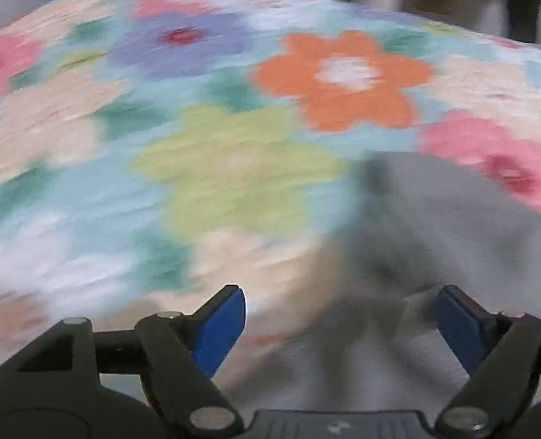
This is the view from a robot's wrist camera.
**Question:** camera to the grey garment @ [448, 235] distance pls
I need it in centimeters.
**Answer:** 24.7 centimeters

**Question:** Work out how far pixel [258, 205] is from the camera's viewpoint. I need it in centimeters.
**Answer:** 28.5 centimeters

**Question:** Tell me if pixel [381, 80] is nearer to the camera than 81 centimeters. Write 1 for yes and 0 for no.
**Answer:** 1

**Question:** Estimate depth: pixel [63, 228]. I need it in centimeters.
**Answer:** 27.1 centimeters

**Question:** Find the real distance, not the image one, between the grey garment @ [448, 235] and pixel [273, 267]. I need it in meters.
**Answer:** 0.107 meters

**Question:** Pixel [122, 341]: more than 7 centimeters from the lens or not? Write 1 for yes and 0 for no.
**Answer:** 1

